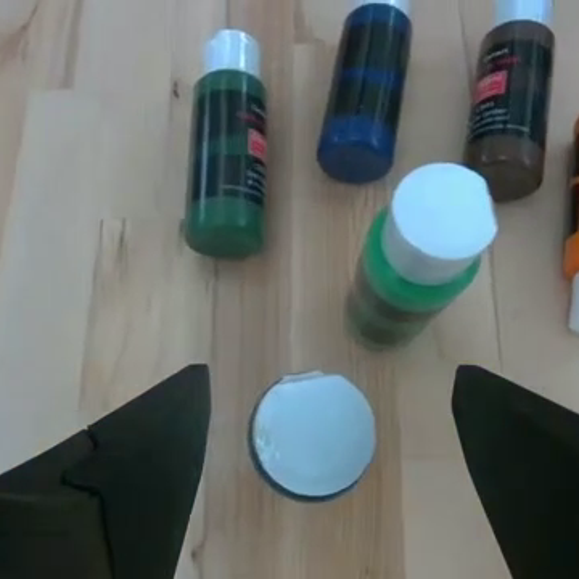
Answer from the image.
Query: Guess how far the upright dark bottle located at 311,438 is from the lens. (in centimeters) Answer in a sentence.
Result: Seen from the camera, the upright dark bottle located at 311,438 lies at a depth of 11 centimeters.
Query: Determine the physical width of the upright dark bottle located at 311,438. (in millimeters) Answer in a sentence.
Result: The upright dark bottle located at 311,438 is approximately 28 millimeters in width.
